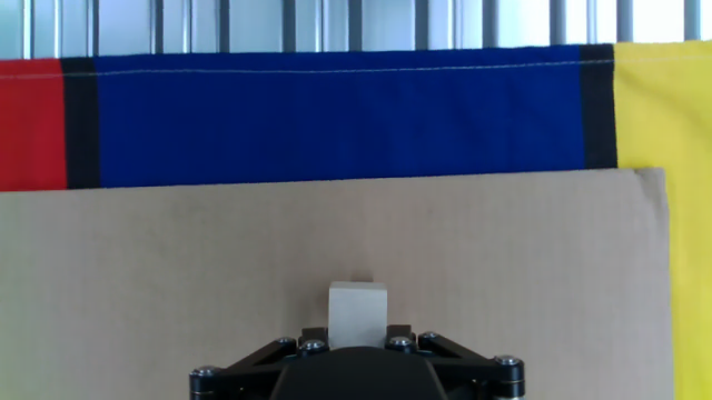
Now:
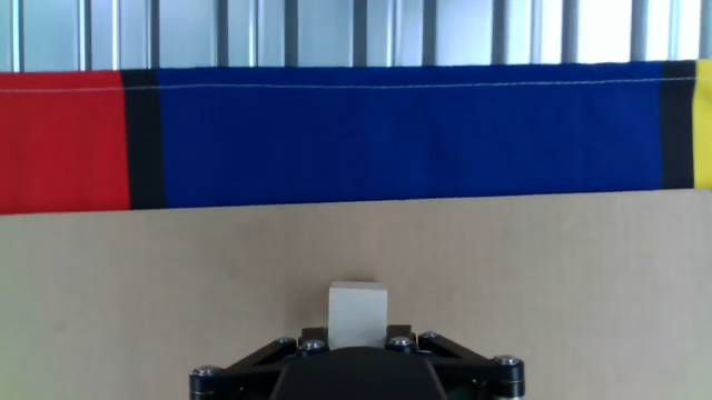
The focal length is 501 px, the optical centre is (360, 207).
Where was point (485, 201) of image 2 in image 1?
[408, 182]
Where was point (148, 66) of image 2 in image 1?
[88, 54]
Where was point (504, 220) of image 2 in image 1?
[427, 200]
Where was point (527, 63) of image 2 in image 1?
[450, 49]
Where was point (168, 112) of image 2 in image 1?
[104, 97]
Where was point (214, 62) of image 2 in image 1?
[151, 51]
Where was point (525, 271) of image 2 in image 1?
[447, 250]
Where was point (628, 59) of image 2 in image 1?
[548, 43]
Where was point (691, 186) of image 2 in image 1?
[615, 166]
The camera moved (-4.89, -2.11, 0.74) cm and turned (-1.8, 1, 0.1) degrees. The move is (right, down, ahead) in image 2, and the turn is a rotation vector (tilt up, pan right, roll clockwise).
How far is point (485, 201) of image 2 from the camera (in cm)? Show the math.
Same point in image 1: (408, 182)
Lens distortion: small
Without the rotation = (408, 182) rotated by (1.8, -1, -0.1) degrees = (399, 166)
Shift in x = 399 - 485 = -86 px
Pixels from centre = 399 - 360 = 39 px
Depth = (focal length * move right - pixels from centre * move ahead) / shift = (501 * (-4.89) - 39 * 0.74) / (-86) = (-2449.89 - 28.86) / (-86) = -2478.75 / (-86) = 28.8 cm
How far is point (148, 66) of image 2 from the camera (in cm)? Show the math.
Same point in image 1: (88, 54)
Lens distortion: small
Without the rotation = (88, 54) rotated by (1.8, -1, -0.1) degrees = (73, 36)
Shift in x = 73 - 148 = -75 px
Pixels from centre = 73 - 360 = -287 px
Depth = (focal length * move right - pixels from centre * move ahead) / shift = (501 * (-4.89) - (-287) * 0.74) / (-75) = (-2449.89 - (-212.38)) / (-75) = -2237.51 / (-75) = 29.8 cm
